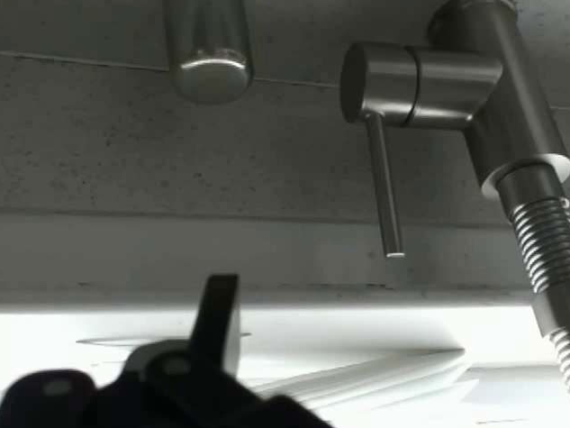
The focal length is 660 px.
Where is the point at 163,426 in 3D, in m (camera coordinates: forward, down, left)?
(0.111, 0.036, 0.020)

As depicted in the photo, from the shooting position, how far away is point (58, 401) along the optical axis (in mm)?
102

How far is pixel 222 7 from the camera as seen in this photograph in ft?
1.095

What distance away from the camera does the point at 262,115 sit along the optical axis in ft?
1.361

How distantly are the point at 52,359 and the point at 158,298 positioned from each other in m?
0.071

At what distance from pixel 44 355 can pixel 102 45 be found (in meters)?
0.181

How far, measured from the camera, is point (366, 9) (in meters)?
0.393

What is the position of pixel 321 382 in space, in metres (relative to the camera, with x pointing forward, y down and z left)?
(0.369, 0.095, -0.020)

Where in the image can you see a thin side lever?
[384, 186]

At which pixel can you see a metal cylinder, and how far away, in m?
(205, 26), 0.326 m

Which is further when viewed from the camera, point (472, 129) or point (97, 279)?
point (472, 129)

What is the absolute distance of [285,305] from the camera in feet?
1.055

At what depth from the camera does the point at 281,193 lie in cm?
39.0

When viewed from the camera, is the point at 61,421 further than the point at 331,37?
No

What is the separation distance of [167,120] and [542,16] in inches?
9.56

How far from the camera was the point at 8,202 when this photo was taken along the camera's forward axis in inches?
13.35

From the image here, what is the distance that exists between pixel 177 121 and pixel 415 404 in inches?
8.91

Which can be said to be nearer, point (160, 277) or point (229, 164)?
point (160, 277)

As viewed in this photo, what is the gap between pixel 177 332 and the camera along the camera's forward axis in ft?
1.063
